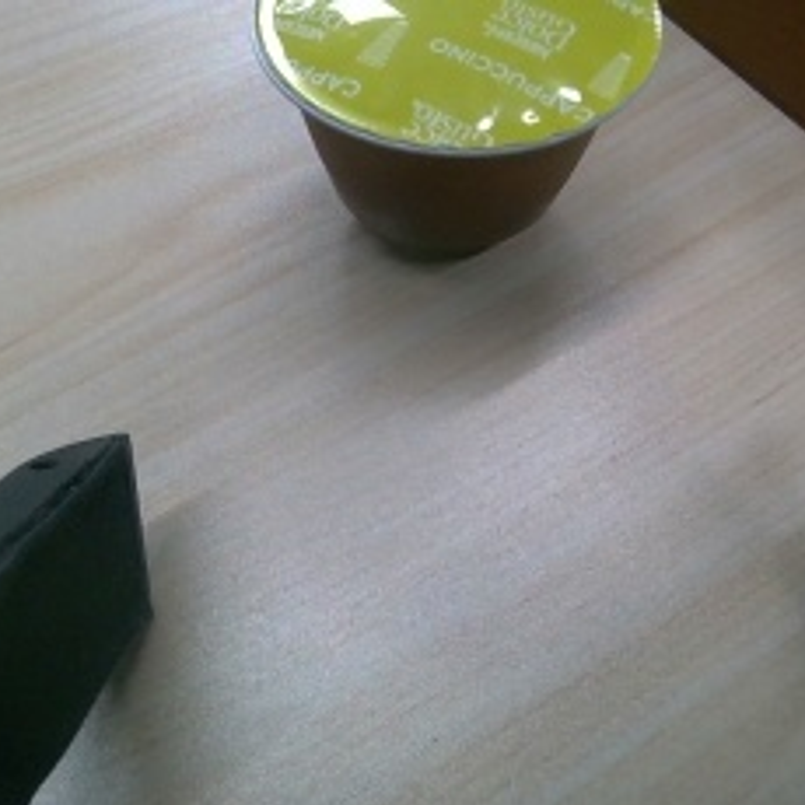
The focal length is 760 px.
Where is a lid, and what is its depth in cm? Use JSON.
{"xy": [460, 75], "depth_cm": 10.0}
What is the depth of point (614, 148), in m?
0.144
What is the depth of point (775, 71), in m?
0.144
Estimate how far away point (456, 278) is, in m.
0.130
